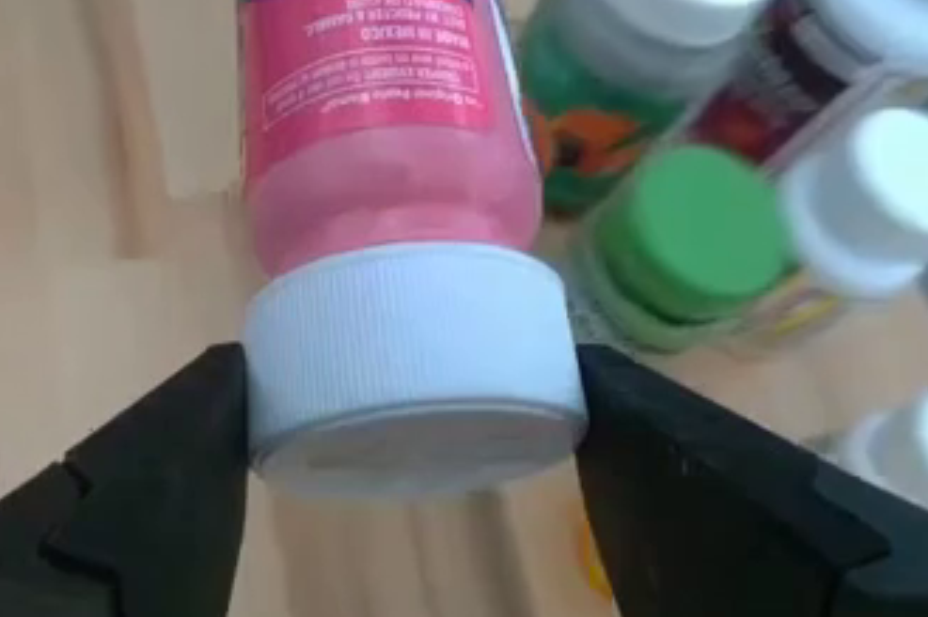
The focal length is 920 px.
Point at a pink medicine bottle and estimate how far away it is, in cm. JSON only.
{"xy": [407, 339], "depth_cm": 8.8}
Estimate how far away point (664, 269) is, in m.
0.229
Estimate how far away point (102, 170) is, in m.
0.369
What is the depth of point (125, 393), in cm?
32.9
